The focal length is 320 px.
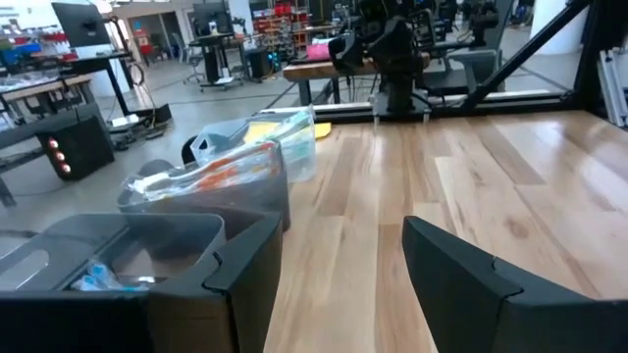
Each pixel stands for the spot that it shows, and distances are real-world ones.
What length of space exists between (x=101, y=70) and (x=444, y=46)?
3.831 meters

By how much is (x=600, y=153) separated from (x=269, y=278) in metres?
0.603

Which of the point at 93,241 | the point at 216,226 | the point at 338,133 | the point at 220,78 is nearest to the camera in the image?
the point at 216,226

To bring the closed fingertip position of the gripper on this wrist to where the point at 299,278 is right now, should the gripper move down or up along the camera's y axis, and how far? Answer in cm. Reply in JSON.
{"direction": "down", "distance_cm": 8.4}

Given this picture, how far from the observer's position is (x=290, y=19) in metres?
5.277

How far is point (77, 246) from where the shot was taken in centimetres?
34.3

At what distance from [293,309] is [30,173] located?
4328 mm

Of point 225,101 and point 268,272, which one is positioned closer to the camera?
point 268,272

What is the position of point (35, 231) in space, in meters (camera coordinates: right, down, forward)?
(-2.010, 0.375, 2.251)

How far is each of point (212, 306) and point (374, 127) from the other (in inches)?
27.32

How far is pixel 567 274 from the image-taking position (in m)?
0.289

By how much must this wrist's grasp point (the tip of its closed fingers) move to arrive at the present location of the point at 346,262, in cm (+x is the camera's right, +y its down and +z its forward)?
(2.3, 7.0, 23.2)

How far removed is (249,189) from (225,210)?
41 mm

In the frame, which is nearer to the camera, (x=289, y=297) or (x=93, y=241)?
(x=289, y=297)

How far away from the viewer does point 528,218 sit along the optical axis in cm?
36.6

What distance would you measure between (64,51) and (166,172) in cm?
464.1

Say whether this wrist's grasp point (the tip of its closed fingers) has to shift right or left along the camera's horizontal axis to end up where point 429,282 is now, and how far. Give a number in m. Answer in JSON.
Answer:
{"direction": "right", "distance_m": 0.021}

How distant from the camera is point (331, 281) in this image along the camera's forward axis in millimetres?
319

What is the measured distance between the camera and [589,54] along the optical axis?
606 millimetres

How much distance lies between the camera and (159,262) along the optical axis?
376 millimetres

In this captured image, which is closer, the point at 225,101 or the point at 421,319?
the point at 421,319

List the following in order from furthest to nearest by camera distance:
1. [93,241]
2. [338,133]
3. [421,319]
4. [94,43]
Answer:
[94,43] > [338,133] > [93,241] > [421,319]

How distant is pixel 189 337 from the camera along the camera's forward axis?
0.043 meters

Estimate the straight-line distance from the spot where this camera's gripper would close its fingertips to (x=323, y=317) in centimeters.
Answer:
20.1

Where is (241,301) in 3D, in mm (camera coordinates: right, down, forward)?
(-15, 25, 64)

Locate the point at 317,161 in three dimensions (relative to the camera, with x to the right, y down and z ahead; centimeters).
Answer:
(0.2, -3.4, 58.9)

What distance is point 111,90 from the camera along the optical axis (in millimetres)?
4602
